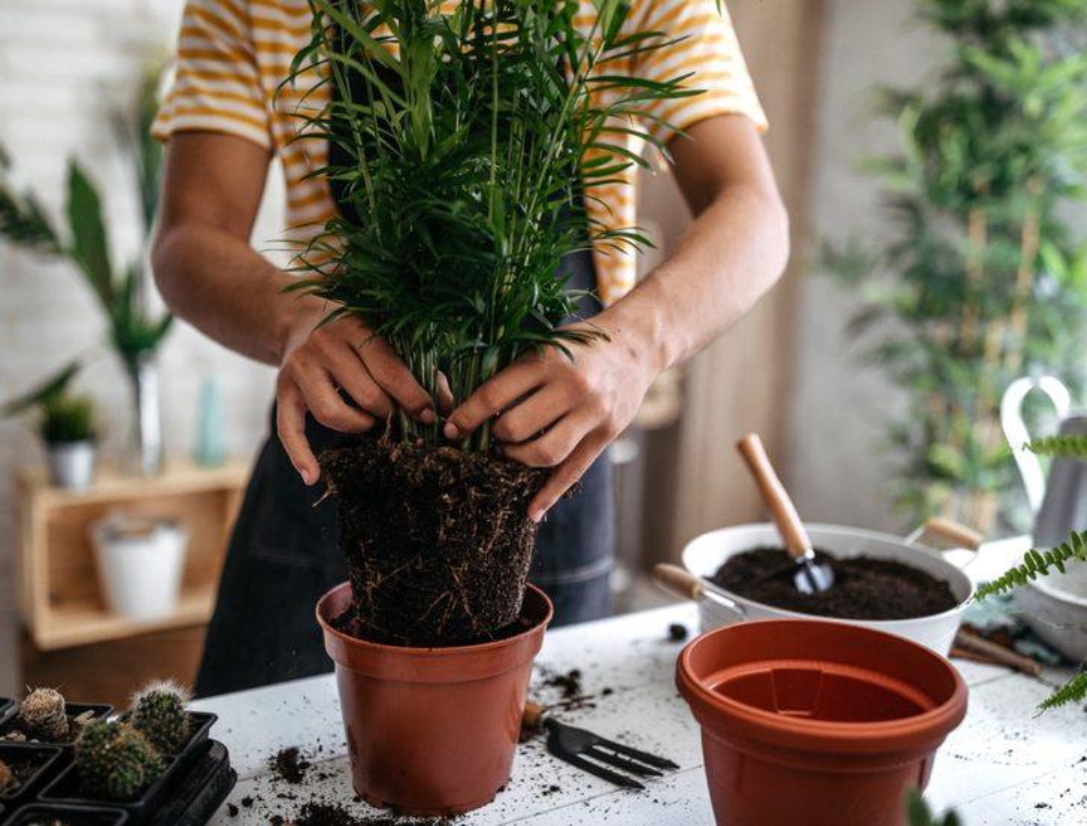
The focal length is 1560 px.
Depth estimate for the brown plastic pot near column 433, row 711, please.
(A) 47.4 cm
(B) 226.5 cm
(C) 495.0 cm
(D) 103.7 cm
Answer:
D
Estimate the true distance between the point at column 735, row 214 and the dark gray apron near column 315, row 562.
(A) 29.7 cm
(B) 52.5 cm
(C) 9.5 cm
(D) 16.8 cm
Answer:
B
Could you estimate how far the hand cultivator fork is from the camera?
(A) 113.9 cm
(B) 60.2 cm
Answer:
A
